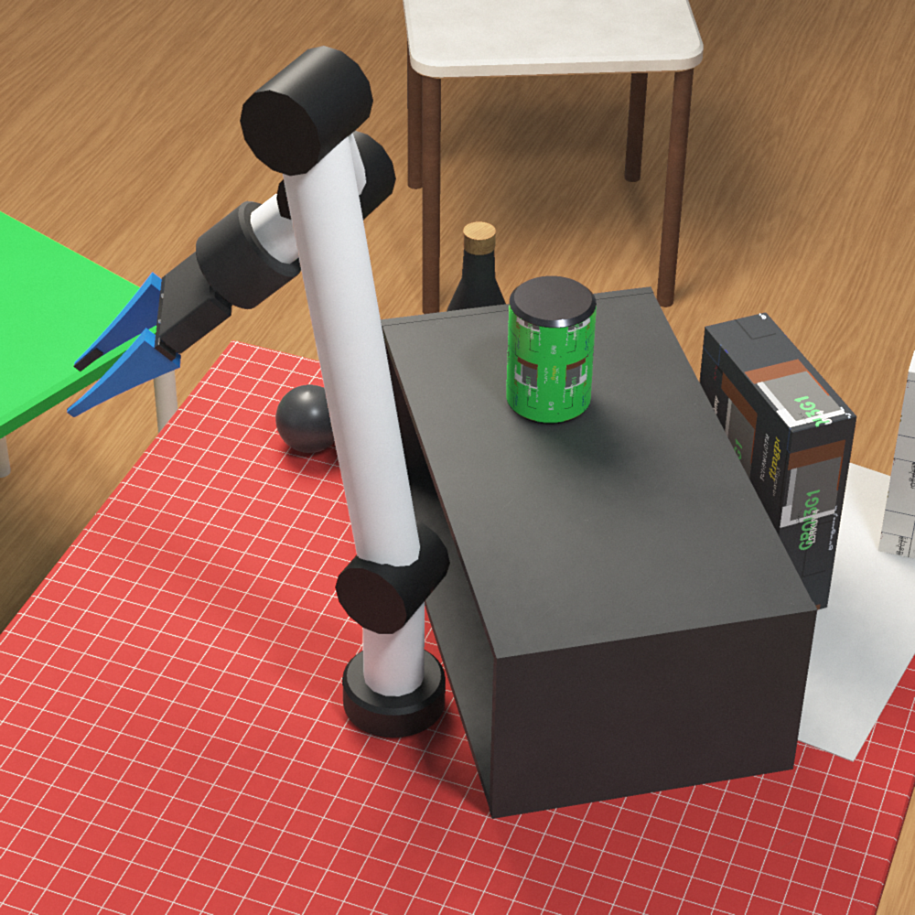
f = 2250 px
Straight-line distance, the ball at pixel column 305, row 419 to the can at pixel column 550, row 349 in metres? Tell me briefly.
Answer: Close to 0.35 m.
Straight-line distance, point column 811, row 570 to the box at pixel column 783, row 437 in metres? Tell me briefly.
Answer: Close to 0.16 m.
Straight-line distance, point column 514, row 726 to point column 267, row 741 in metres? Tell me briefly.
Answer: Close to 0.24 m.
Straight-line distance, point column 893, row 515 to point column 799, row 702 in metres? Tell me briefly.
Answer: Close to 0.30 m.
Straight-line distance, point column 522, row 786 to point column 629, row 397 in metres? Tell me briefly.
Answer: Close to 0.37 m.
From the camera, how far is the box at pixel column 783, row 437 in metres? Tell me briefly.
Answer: I'd say 1.89 m.
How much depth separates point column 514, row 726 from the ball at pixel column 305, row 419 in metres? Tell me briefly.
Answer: Around 0.38 m, I think.
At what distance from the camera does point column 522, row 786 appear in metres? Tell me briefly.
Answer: Roughly 1.81 m from the viewpoint.
